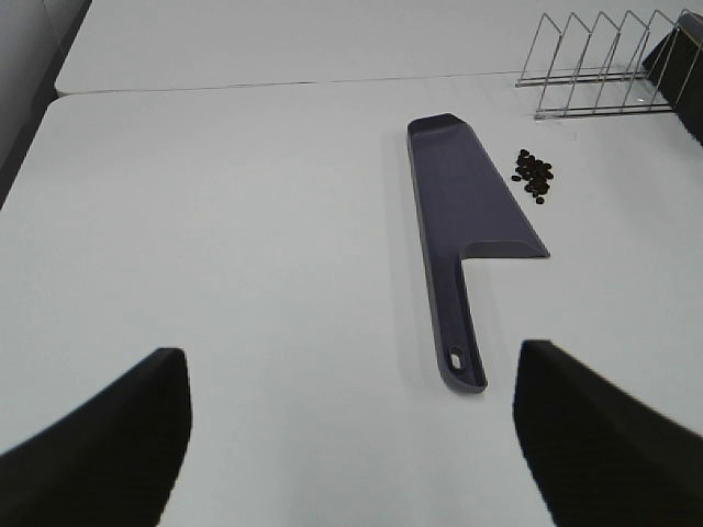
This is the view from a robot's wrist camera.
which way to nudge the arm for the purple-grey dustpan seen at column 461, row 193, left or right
right

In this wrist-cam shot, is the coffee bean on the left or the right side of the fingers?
right

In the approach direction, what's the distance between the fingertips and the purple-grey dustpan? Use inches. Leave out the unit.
13.0

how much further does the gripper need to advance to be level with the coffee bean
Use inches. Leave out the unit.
14.2

